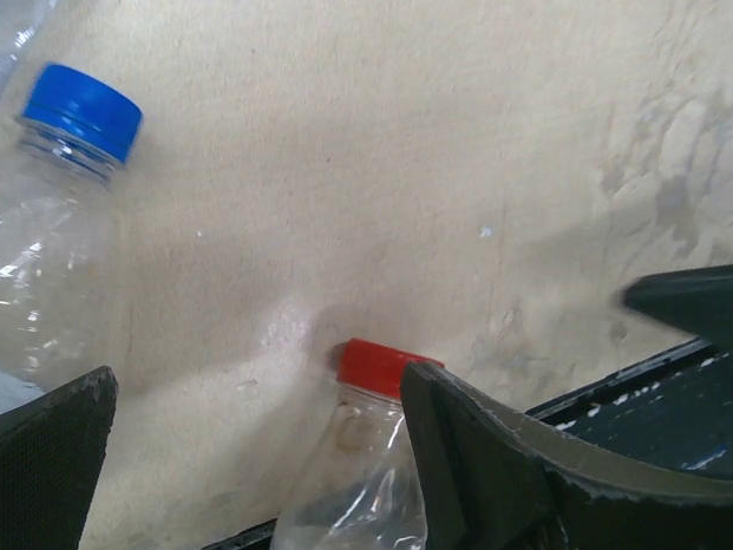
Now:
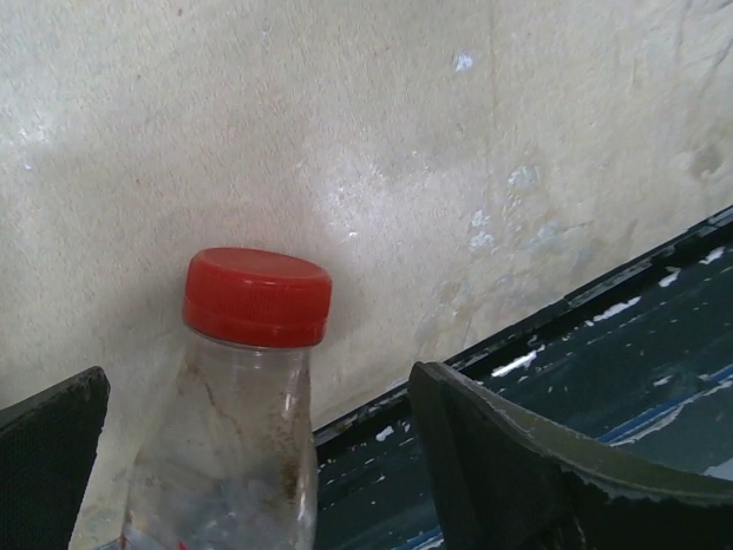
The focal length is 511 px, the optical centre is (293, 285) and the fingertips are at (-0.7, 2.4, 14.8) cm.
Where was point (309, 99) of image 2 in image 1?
[391, 233]
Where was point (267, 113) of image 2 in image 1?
[363, 236]
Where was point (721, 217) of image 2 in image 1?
[625, 374]
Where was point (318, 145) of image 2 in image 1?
[390, 264]
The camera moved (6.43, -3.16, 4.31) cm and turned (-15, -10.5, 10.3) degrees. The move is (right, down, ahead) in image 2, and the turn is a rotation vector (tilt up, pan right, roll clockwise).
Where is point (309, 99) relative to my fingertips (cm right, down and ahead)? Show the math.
Same point in image 1: (391, 233)
Lens distortion: small
Corrected for the turn = (391, 233) rotated by (15, 10.5, -10.3) degrees = (478, 55)
Parallax in x = 478 - 309 = 169 px
Pixels from centre = 478 - 293 = 185 px
Depth = (focal length * move right - pixels from centre * move ahead) / parallax = (511 * 6.43 - 185 * 4.31) / 169 = (3285.73 - 797.35) / 169 = 2488.38 / 169 = 14.7 cm
Right of the camera = (x - centre x) * depth / focal length = (309 - 293) * 14.7 / 511 = 0.5 cm
Down from the camera = (y - centre y) * depth / focal length = (99 - 285) * 14.7 / 511 = -5.4 cm
From the fingertips = (right, down, depth) - fingertips = (0.5, -5.4, 14.7) - (-0.7, 2.4, 14.8) = (1.2, -7.8, -0.1) cm
Is that point where the fingertips would close? no
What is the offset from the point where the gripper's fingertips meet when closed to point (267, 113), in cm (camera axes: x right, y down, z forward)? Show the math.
Same point in image 1: (363, 236)
Lens distortion: small
Corrected for the turn = (363, 236) rotated by (15, 10.5, -10.3) degrees = (446, 67)
Parallax in x = 446 - 267 = 179 px
Pixels from centre = 446 - 293 = 153 px
Depth = (focal length * move right - pixels from centre * move ahead) / parallax = (511 * 6.43 - 153 * 4.31) / 179 = (3285.73 - 659.43) / 179 = 2626.3 / 179 = 14.7 cm
Right of the camera = (x - centre x) * depth / focal length = (267 - 293) * 14.7 / 511 = -0.7 cm
Down from the camera = (y - centre y) * depth / focal length = (113 - 285) * 14.7 / 511 = -4.9 cm
From the fingertips = (right, down, depth) - fingertips = (-0.7, -4.9, 14.7) - (-0.7, 2.4, 14.8) = (0.0, -7.3, -0.1) cm
Is that point where the fingertips would close? no
